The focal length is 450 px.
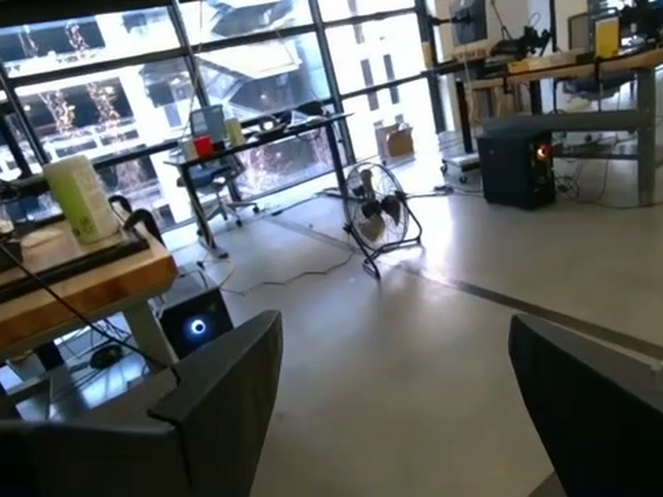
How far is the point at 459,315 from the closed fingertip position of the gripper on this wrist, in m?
1.766

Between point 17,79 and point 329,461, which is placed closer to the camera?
point 329,461

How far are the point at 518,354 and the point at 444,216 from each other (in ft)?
9.870

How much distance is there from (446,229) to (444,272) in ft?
2.009

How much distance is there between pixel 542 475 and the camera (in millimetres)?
1031

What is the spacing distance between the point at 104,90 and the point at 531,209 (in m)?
3.283

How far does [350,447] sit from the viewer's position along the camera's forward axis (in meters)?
1.306

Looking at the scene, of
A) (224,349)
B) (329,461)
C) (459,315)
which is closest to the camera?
(224,349)

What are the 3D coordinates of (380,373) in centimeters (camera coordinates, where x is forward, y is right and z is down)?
(159.0, 17.7, 44.7)

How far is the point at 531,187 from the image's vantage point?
9.052ft

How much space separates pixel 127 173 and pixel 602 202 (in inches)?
136.49

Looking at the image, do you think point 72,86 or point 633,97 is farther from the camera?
point 72,86

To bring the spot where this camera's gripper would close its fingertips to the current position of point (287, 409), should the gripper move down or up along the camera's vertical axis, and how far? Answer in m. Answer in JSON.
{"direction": "down", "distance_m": 0.541}

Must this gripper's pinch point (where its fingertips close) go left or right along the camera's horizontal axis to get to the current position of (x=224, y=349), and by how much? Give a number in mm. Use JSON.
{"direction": "left", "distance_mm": 36}

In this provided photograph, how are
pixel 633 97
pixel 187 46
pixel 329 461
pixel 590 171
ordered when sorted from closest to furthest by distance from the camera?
1. pixel 329 461
2. pixel 633 97
3. pixel 590 171
4. pixel 187 46

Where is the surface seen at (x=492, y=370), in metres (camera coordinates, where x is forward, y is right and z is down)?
(1.430, 0.527, 0.400)

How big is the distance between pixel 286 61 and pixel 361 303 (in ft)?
9.095

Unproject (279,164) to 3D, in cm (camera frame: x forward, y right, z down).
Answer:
(405.6, -45.9, -74.9)

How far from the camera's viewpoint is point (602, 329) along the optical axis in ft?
5.086

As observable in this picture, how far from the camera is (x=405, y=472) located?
116.9cm

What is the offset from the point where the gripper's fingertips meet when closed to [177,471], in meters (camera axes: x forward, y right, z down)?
(-0.050, -0.036, 0.009)

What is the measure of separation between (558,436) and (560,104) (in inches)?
146.26

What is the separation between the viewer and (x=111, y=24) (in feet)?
11.486

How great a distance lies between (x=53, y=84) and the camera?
3.425 metres

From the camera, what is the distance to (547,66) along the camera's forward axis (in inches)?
104.06

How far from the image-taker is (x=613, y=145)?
267.3cm

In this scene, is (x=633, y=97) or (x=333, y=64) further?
(x=333, y=64)
